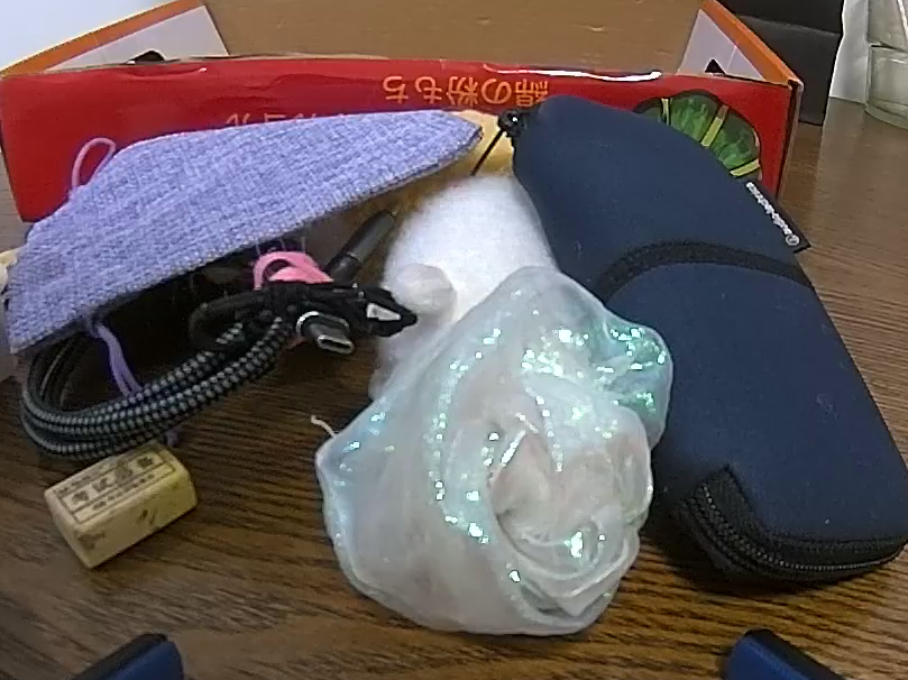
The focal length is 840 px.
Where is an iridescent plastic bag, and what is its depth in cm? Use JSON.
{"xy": [504, 458], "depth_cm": 13.1}
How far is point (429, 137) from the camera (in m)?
0.21
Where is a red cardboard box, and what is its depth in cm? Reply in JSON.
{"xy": [309, 91], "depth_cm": 27.7}
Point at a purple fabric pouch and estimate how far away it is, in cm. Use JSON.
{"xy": [223, 200], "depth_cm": 21.5}
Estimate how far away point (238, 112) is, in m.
0.29
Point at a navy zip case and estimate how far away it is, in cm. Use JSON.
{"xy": [706, 334], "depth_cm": 16.2}
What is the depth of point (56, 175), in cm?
31.2
